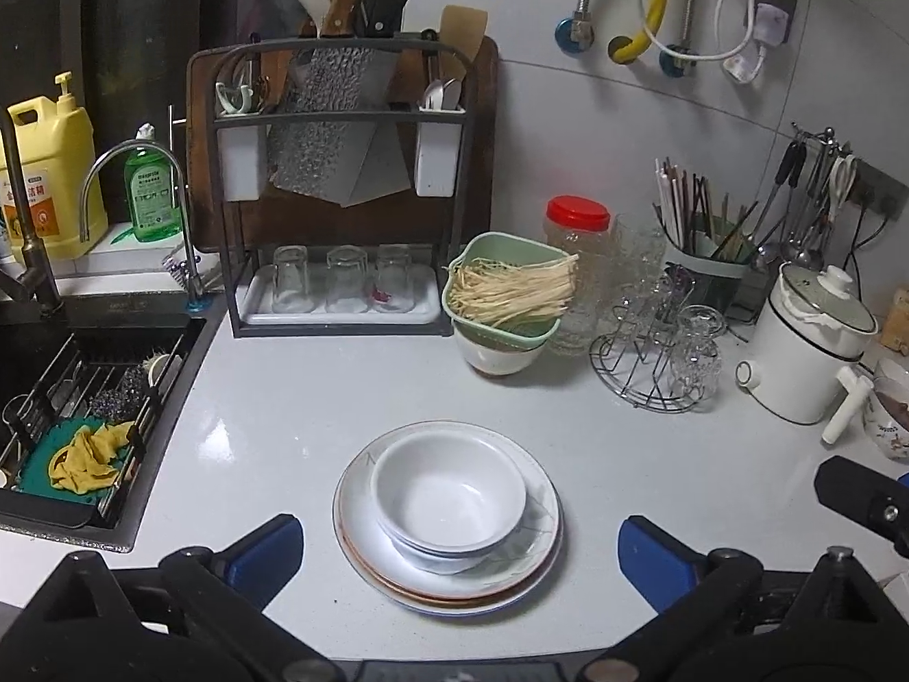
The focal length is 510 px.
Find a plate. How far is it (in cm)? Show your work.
Location: (514, 560)
Edge pixels: (348, 467), (548, 557)
Size in pixels = sqrt((548 - 348)^2 + (557 - 467)^2) = 219 px
Real size ≈ 19.3 cm
Distance from the camera = focal length * real size / size in pixels = 510 * 19.3 / 219 = 44.9 cm
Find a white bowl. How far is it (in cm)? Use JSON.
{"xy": [449, 492], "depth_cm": 46.1}
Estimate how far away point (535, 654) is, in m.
0.38
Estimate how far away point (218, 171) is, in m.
0.48
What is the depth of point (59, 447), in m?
0.54
